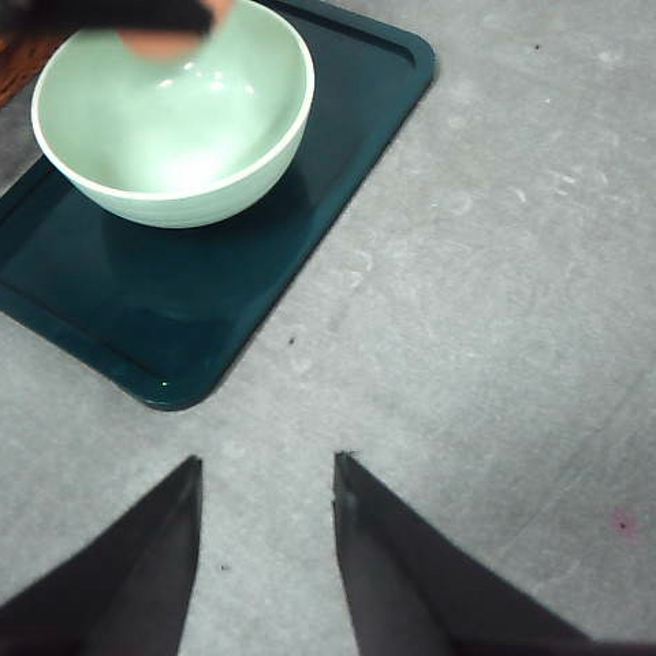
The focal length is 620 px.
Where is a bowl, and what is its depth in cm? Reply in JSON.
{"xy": [175, 115], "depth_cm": 34.3}
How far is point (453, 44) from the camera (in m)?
0.377
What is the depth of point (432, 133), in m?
0.348
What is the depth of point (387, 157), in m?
0.343
